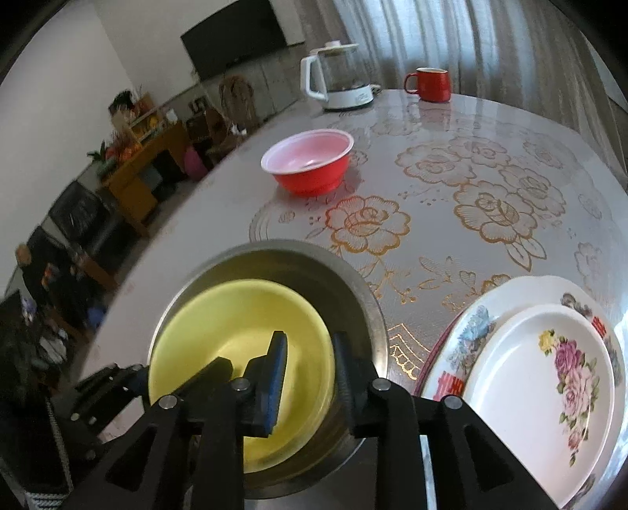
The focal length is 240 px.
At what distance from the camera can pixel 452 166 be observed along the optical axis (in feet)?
0.863

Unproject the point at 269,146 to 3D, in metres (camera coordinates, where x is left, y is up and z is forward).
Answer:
(0.079, 0.256, 0.434)

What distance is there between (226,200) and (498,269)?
36.3 centimetres

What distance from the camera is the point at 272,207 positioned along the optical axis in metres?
0.298

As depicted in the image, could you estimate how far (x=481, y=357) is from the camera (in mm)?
103

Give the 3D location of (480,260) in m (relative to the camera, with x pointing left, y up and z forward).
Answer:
(-0.155, 0.012, 0.178)

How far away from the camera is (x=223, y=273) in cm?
18.5

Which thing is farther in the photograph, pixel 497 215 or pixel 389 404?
pixel 497 215

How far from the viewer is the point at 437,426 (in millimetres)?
60

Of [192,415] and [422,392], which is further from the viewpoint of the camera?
[422,392]

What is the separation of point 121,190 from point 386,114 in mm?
2498

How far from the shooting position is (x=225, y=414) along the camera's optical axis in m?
0.061

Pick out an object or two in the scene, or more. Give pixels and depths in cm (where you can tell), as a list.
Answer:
- red bowl [309,164]
- yellow bowl [235,329]: 15.6 cm
- red mug [429,84]: 38.8 cm
- flowered tablecloth [490,211]: 20.4 cm
- white kettle [337,78]: 41.4 cm
- steel basin [361,297]: 13.4 cm

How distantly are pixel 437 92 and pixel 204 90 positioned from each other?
7.696 ft

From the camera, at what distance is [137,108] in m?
1.834

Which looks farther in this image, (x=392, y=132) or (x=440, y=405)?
(x=392, y=132)

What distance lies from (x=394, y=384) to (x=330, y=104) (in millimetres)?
581

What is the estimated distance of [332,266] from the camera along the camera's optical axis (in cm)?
15.2
